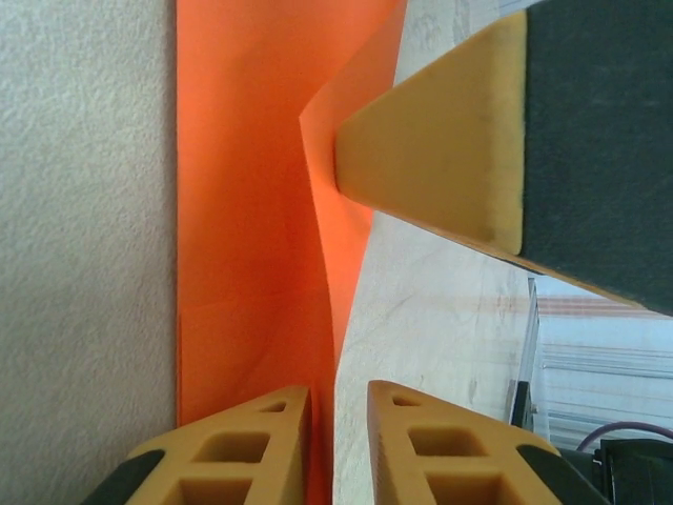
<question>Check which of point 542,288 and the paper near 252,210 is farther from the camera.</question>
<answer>point 542,288</answer>
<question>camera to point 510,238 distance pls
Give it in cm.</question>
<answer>6.1</answer>
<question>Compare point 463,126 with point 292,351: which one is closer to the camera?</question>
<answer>point 463,126</answer>
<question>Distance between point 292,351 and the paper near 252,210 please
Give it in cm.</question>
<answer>3.6</answer>
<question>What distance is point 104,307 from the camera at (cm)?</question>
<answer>6.9</answer>
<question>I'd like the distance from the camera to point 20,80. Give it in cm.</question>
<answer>6.0</answer>
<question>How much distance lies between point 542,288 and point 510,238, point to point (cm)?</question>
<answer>63.9</answer>
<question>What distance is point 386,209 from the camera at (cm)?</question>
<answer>7.9</answer>
